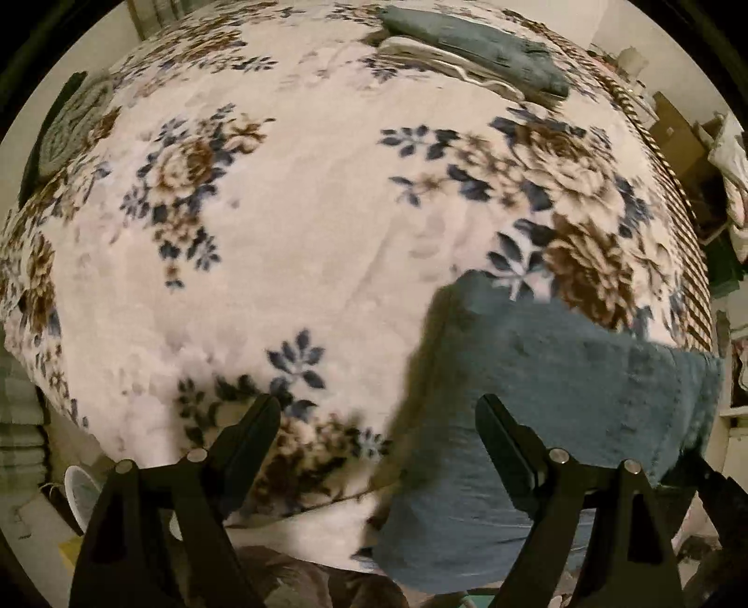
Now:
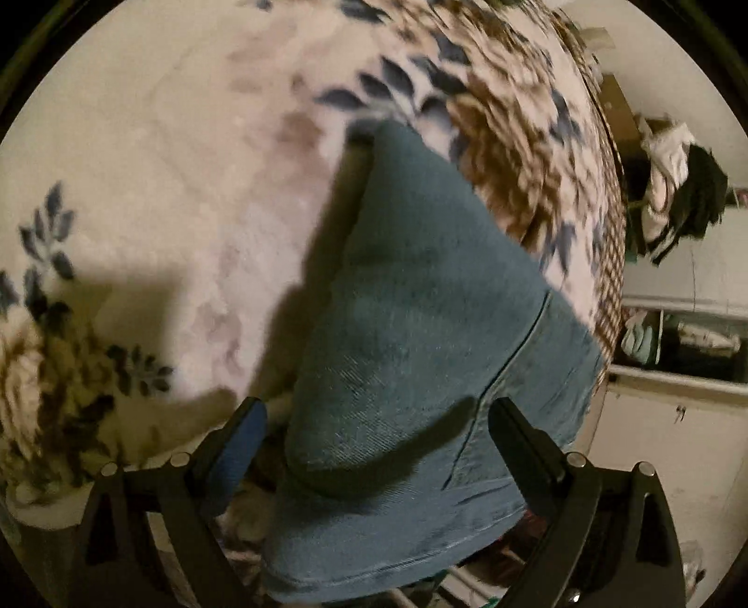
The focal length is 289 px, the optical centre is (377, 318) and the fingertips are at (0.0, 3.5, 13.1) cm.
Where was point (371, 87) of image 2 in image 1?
[497, 262]
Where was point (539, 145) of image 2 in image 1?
[612, 251]
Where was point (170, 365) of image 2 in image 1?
[392, 440]
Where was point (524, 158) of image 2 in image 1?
[600, 271]
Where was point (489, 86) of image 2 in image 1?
[568, 217]
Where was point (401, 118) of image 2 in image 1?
[518, 279]
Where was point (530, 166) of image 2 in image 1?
[606, 275]
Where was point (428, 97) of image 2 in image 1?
[531, 255]
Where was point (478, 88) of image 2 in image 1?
[561, 226]
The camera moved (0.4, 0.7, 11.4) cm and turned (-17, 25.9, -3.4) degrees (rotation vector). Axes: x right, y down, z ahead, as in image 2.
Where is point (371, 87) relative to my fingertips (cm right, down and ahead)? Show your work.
In image 1: (497, 262)
Lens distortion: too large to triangulate
Depth by eye ≈ 11.8 cm
Right of the camera ≈ -0.3 cm
Down from the camera ≈ -12.4 cm
Offset = (right, down, depth) − fingertips = (-0.3, -12.4, 11.8) − (0.0, 3.5, 13.1) = (-0.3, -15.9, -1.3) cm
Would closing now pinch that exact spot? no
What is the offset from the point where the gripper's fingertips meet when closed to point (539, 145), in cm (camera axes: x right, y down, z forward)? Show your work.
In image 1: (612, 251)
Lens distortion: too large to triangulate
Depth by eye ≈ 19.6 cm
Right of the camera ≈ 14.7 cm
Down from the camera ≈ -15.7 cm
Offset = (right, down, depth) − fingertips = (14.7, -15.7, 19.6) − (0.0, 3.5, 13.1) = (14.7, -19.2, 6.5) cm
Would closing now pinch that exact spot? no
